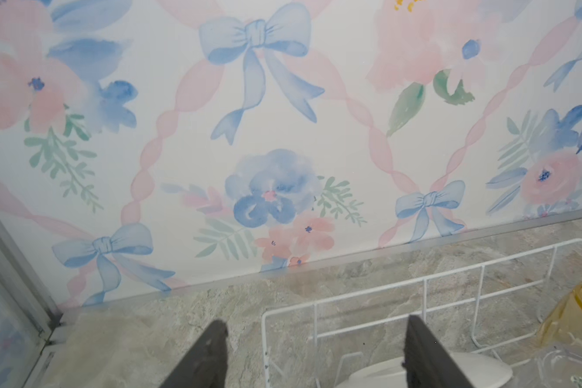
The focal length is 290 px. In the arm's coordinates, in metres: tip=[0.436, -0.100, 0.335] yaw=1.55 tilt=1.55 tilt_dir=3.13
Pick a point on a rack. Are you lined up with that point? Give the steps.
Rack: pixel (313, 332)
Spot straight below the gripper: below the picture
Error right in the picture ≈ -0.009 m
Error up in the picture ≈ 0.216 m
Picture right, in the arm's axes = (cos(yaw), sin(yaw)) = (cos(1.55), sin(1.55)) = (0.021, 1.000)
Picture up, in the arm's axes = (-sin(yaw), cos(yaw)) = (-1.000, 0.021)
Move = error right * picture right + error up * picture up = -0.009 * (0.021, 1.000) + 0.216 * (-1.000, 0.021) = (-0.216, -0.004) m
Target = tip + move = (0.436, -0.100) + (-0.216, -0.004) = (0.220, -0.104) m
Distance to move = sqrt((-0.216)^2 + (-0.004)^2) = 0.216 m
Lined up (within 0.02 m)? 0.216 >= 0.02, so no
